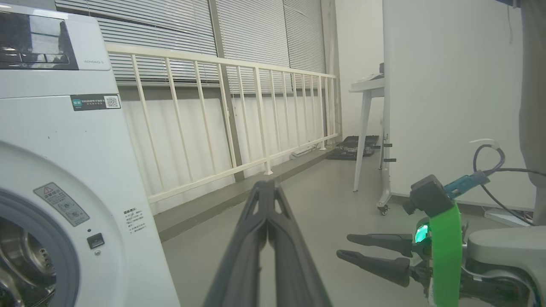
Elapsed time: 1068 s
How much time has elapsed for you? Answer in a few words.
1068 seconds
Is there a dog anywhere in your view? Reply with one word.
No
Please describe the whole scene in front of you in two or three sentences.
I'm looking across a plain grey floor, with a white front-loading washing machine on the left and a pale railing in front of windows with blinds. A white table and a large white panel stand towards the right. Dark gripper fingers reach in at the bottom centre, and another robot gripper with a bright green band is on the right.
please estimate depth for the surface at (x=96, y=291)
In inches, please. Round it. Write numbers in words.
Fourteen inches
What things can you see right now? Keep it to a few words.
Washing machine, railing, blinds, white table, robot gripper
